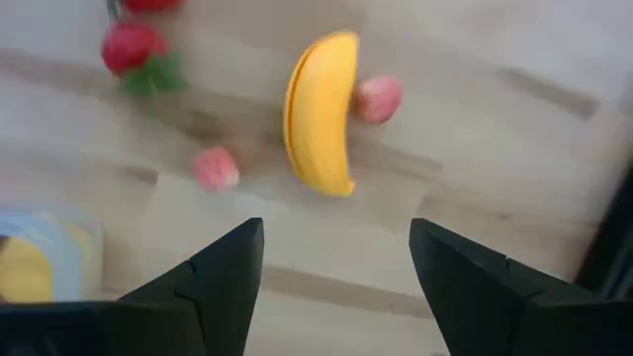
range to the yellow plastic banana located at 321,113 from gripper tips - 0.08 m
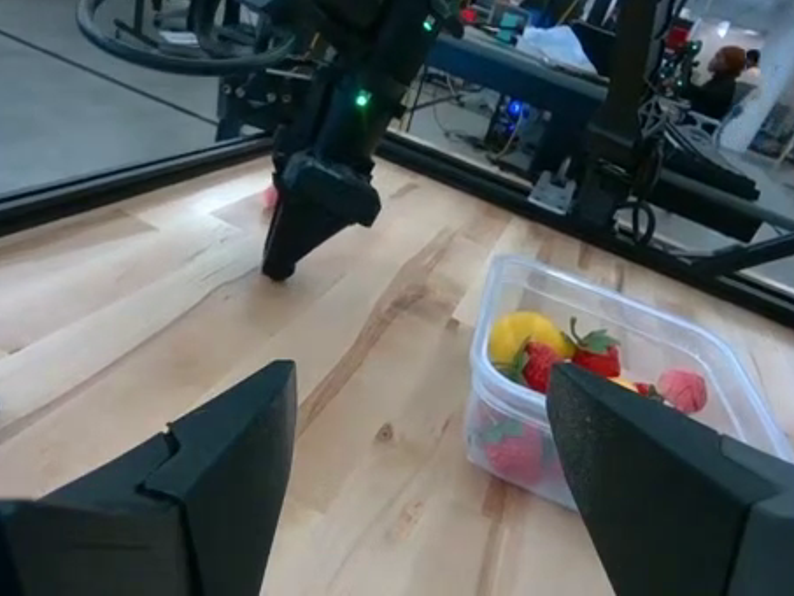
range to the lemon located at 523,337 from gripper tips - 0.29 m
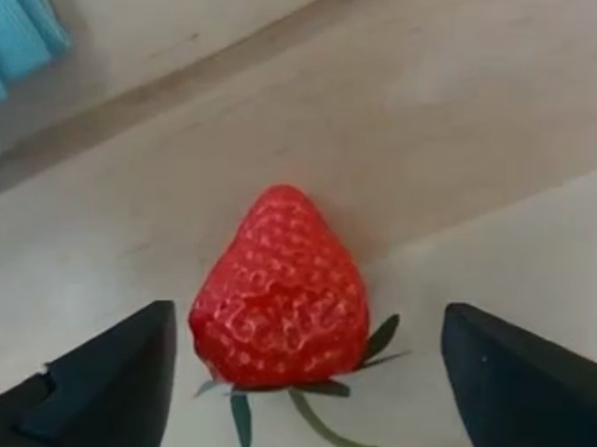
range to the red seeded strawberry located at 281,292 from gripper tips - 0.02 m
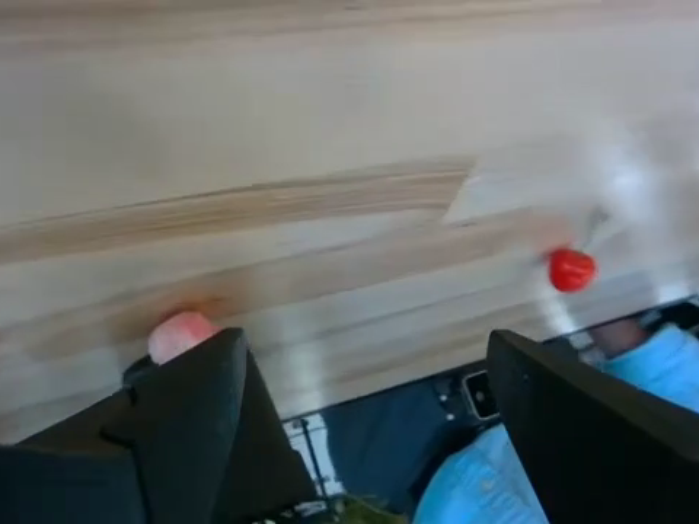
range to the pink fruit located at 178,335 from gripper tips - 0.12 m
